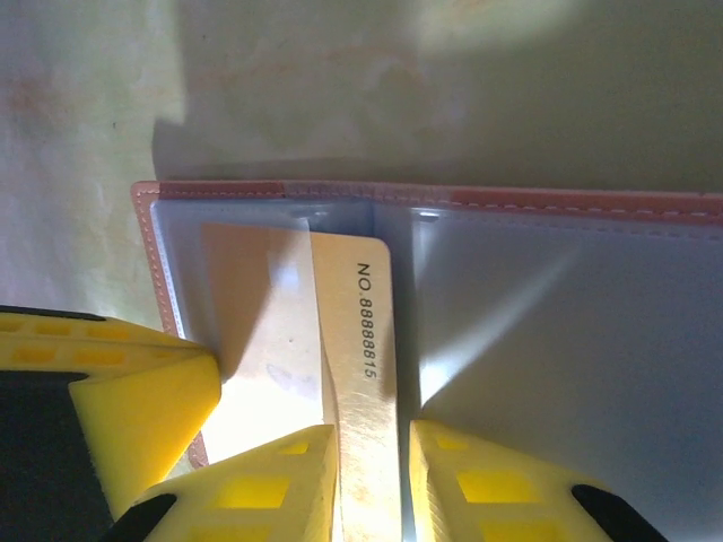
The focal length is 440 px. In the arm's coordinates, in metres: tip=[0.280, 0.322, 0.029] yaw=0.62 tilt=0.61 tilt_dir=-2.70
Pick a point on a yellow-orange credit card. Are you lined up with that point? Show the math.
Yellow-orange credit card: at (358, 339)
Going straight down, the gripper lands at: (379, 436)
Offset right in the picture ≈ -0.005 m
Offset up in the picture ≈ 0.023 m
Picture right, in the arm's axes = (cos(yaw), sin(yaw)) = (cos(0.62), sin(0.62)) = (0.814, 0.581)
Picture up, in the arm's axes = (-sin(yaw), cos(yaw)) = (-0.581, 0.814)
Move = offset right × picture right + offset up × picture up = -0.005 × (0.814, 0.581) + 0.023 × (-0.581, 0.814) = (-0.017, 0.016) m
New position = tip + move = (0.280, 0.322) + (-0.017, 0.016) = (0.263, 0.338) m
Distance to move = √((-0.017)² + 0.016²) = 0.023 m
Lined up (within 0.02 m)? 0.023 ≥ 0.02, so no
